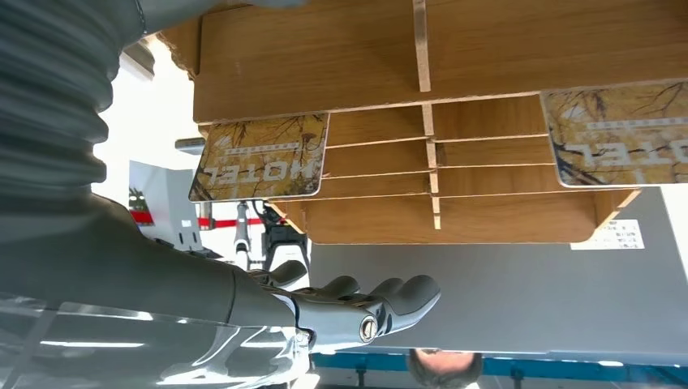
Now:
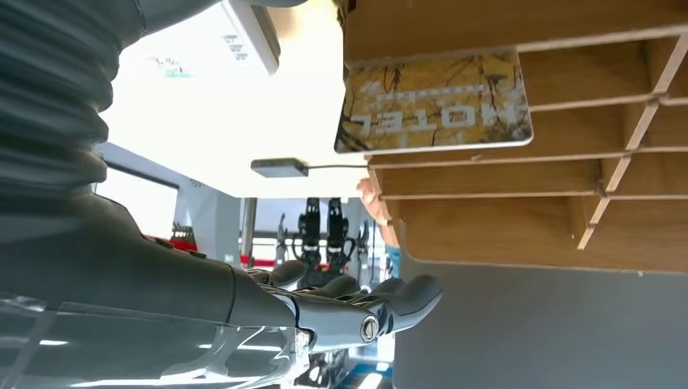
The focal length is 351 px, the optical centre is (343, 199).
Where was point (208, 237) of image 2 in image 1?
[161, 203]
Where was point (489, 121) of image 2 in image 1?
[294, 175]
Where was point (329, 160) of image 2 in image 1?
hidden
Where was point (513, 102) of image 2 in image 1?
[314, 159]
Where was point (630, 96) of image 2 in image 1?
[413, 137]
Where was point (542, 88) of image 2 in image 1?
[361, 129]
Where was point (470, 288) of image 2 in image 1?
[378, 255]
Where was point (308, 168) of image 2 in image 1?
hidden
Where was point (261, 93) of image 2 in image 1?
[175, 93]
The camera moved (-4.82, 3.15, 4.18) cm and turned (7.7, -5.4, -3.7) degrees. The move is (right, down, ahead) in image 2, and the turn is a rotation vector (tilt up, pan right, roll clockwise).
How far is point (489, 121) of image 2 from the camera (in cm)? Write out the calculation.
In image 1: (294, 175)
Lens distortion: small
Corrected for the turn = (294, 175) rotated by (-7.7, 5.4, 3.7) degrees = (328, 220)
Shift in x = 328 − 489 = -161 px
Pixels from centre = 328 − 343 = -15 px
Depth = (focal length × move right − pixels from centre × move ahead) / shift = (351 × (-4.82) − (-15) × 4.18) / (-161) = (-1691.82 − (-62.7)) / (-161) = -1629.12 / (-161) = 10.1 cm
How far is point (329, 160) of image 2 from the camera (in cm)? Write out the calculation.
In image 1: hidden, so can't triangulate
Estimated depth ≈ 47.8 cm
